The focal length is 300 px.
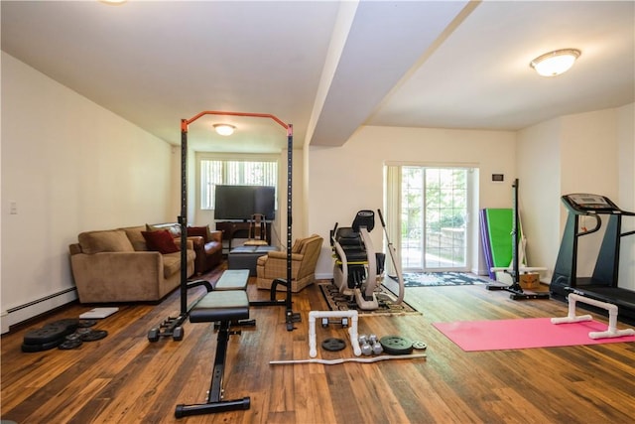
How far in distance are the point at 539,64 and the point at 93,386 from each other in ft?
14.6

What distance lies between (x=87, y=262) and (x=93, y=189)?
3.57 ft

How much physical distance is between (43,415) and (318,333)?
1954mm

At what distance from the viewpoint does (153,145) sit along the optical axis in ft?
18.8

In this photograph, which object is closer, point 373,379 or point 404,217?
point 373,379

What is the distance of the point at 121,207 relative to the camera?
4.67 metres

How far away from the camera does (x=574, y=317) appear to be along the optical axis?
3.16m

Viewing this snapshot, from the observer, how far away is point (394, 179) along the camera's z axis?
17.6 ft

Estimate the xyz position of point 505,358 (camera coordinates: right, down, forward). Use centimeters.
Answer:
(152, 118, 240)

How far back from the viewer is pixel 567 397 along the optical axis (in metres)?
1.89

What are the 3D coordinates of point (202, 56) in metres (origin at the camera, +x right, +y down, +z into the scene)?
(-1.07, -1.45, 2.77)

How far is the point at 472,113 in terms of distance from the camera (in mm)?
4383

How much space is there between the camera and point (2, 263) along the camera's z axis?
2.74 m

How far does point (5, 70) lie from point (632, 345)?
20.3ft

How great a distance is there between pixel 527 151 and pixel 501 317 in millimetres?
3159

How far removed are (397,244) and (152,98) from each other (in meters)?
4.43

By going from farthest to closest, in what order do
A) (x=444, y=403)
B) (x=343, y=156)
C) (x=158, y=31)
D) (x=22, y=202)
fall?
(x=343, y=156) > (x=22, y=202) > (x=158, y=31) > (x=444, y=403)

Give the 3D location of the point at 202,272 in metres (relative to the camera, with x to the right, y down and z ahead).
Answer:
(-2.07, 1.09, 5.37)

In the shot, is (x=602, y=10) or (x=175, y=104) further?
(x=175, y=104)

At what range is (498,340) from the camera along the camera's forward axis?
9.00ft

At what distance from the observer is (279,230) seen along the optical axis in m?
7.21

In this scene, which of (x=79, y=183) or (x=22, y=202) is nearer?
(x=22, y=202)

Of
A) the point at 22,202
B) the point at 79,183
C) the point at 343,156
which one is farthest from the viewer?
the point at 343,156
